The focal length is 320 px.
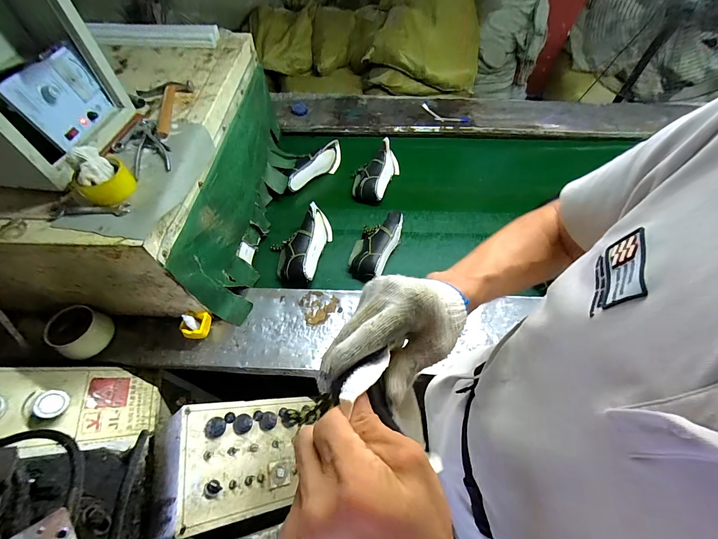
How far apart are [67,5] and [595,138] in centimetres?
163.8

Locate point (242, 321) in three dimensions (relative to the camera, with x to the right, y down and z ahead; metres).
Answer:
(-0.320, 0.142, 0.881)

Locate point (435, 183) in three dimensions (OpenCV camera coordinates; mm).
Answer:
(294, -334, 1234)

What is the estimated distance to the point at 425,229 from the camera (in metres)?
1.11

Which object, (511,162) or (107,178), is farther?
(511,162)

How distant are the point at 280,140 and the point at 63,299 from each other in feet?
3.06

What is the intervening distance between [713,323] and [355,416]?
19.8 cm

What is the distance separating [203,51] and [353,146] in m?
0.59

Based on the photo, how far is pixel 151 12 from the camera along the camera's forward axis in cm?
184.7

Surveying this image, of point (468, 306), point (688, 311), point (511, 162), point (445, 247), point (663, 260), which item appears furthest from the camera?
point (511, 162)

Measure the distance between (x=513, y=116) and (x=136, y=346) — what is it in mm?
1592

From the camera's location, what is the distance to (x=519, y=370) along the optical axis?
0.32 m

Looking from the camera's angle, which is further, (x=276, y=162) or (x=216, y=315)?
(x=276, y=162)

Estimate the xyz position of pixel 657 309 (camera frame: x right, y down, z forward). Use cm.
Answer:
(17.5, 2.3, 18.9)

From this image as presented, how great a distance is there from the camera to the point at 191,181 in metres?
0.75

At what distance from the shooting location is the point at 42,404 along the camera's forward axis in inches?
26.92

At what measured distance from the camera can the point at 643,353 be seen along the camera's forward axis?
18.9 centimetres

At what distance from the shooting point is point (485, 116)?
1350 mm

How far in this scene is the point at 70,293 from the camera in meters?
0.77

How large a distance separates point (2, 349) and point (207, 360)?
1.940ft

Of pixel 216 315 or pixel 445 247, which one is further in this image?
pixel 445 247

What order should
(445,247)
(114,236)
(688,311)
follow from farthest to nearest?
(445,247) → (114,236) → (688,311)

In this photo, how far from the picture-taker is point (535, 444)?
0.892 feet
